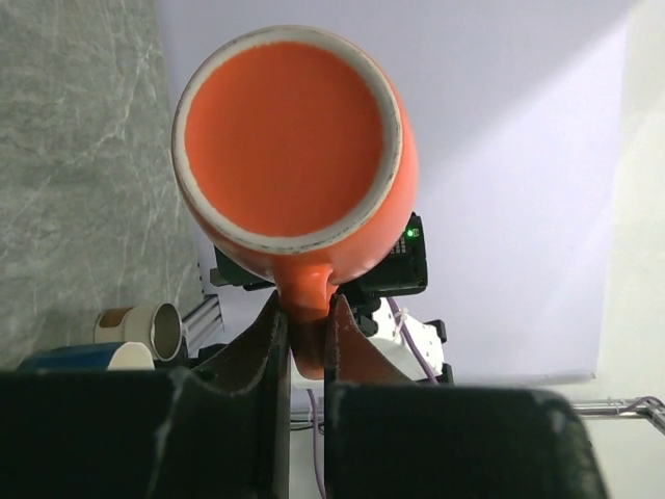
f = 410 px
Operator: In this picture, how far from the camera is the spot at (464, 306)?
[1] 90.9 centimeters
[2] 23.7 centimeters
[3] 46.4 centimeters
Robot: [1] 90.9 centimeters
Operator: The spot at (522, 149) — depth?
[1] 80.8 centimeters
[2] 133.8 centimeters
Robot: [1] 80.8 centimeters
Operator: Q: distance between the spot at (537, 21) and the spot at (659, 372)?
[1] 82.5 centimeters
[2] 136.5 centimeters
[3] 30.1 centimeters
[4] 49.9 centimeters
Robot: [1] 82.5 centimeters
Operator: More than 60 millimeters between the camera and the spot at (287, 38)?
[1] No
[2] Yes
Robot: [2] Yes
